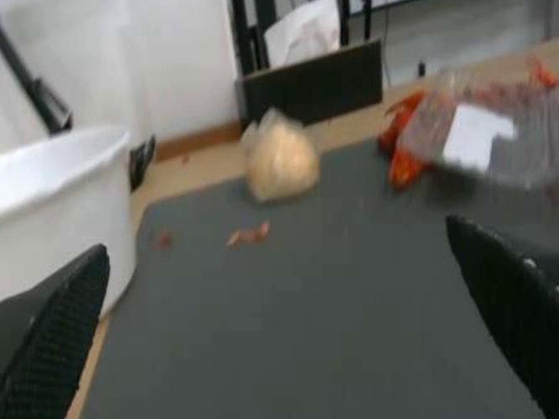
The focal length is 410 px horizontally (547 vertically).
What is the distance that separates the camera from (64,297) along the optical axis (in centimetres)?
9.1

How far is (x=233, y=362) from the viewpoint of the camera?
0.225 meters

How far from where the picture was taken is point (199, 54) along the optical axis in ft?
2.109

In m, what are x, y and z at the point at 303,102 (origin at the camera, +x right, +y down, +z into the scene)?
(0.035, -0.122, 0.625)

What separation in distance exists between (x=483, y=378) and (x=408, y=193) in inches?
7.27

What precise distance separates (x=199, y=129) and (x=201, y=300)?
0.424 metres

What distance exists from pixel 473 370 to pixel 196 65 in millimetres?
556

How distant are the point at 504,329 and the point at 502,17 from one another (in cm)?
320.7

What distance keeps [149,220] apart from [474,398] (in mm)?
347

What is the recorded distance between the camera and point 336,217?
350mm

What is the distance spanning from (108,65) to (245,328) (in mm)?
538

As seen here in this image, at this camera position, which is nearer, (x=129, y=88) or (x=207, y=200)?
(x=207, y=200)

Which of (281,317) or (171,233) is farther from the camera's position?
(171,233)

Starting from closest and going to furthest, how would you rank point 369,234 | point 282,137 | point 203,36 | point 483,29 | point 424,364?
point 424,364 → point 369,234 → point 282,137 → point 203,36 → point 483,29

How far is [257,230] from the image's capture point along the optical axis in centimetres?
36.1

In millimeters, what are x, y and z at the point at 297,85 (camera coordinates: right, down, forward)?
(26, -140, 614)

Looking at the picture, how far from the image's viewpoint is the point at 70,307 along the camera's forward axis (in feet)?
0.308

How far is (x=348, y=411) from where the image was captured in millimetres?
184

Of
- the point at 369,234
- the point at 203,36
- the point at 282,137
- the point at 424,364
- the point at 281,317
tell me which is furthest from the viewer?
the point at 203,36

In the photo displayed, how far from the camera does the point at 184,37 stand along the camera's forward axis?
2.073ft

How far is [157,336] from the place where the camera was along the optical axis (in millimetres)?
258

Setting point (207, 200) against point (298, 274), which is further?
point (207, 200)

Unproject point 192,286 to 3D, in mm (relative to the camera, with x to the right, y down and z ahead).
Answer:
(-66, 43, 301)
